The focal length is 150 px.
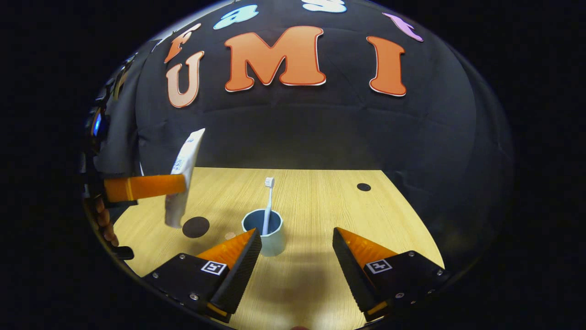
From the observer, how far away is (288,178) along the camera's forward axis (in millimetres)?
543

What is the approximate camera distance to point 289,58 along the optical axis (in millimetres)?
340

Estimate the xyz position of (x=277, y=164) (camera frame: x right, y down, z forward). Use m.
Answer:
(-0.067, -0.023, 0.602)

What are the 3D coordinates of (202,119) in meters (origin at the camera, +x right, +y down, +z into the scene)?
(-0.384, -0.236, 0.501)

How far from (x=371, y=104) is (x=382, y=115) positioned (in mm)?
62

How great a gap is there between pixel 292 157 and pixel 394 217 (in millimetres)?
434

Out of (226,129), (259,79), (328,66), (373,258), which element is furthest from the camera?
(226,129)

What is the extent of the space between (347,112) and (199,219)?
59.6cm

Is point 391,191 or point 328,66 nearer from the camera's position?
point 328,66

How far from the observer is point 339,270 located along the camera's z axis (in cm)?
20.5

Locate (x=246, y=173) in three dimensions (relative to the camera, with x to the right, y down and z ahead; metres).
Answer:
(-0.197, 0.022, 0.592)

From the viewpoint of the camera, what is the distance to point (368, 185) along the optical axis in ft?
1.536

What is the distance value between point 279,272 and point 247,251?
17.7 centimetres

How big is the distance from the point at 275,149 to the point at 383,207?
0.440 meters

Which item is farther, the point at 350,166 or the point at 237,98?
the point at 350,166

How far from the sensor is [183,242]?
250mm

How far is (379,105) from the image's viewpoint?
39.8 cm

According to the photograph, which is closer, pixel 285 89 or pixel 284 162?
pixel 285 89

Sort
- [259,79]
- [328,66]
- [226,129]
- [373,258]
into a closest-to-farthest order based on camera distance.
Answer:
[373,258] < [328,66] < [259,79] < [226,129]

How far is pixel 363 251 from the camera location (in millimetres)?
91

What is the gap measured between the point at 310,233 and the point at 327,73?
51.3 cm

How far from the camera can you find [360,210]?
358mm

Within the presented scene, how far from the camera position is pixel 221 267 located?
2.54 inches
